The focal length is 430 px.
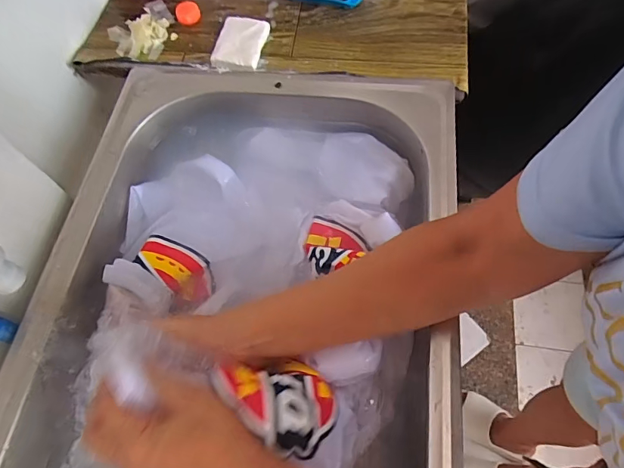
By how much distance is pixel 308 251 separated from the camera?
1.537 feet

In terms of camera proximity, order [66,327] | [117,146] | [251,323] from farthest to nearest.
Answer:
1. [117,146]
2. [66,327]
3. [251,323]

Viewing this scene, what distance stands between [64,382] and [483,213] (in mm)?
410

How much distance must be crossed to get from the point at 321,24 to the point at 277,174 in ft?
0.70

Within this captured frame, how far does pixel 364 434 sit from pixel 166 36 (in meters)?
0.53

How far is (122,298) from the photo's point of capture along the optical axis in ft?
1.48

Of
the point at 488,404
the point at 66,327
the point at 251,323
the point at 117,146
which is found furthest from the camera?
the point at 488,404

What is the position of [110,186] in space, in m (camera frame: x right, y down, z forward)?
(-0.227, -0.054, 0.486)

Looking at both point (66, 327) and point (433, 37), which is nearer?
point (66, 327)

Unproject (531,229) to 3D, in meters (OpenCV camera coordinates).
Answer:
(0.135, -0.003, 0.264)

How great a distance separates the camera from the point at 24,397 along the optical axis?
15.32 inches

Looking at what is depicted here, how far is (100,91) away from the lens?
0.62 m

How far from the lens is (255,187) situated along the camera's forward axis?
0.52 metres

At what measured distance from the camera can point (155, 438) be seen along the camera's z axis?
11.92 inches

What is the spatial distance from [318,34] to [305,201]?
0.747ft

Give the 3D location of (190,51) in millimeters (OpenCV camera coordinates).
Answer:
(-158, -238, 561)

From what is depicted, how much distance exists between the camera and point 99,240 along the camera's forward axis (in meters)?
0.46

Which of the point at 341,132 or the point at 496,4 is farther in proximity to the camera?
the point at 496,4

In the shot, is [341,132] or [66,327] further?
[341,132]

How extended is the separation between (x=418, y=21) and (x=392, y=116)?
16.1 centimetres

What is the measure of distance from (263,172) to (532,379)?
3.285 feet

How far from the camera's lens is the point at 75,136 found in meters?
0.59

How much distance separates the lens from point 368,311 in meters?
0.35
